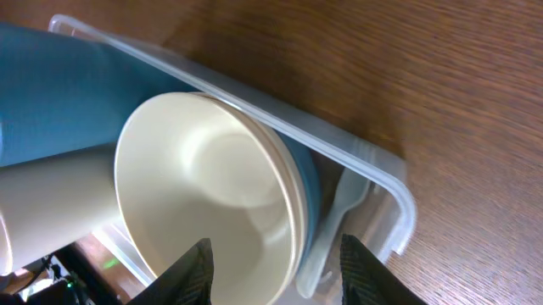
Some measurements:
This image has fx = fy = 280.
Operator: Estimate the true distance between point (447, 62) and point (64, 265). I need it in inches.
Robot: 26.0
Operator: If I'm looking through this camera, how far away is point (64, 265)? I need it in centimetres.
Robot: 51.1
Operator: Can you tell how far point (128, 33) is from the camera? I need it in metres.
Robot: 0.345
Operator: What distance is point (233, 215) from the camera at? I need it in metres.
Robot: 0.269
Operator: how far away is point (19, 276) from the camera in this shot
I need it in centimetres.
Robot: 50.0
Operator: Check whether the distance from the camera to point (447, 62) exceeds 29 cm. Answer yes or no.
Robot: No
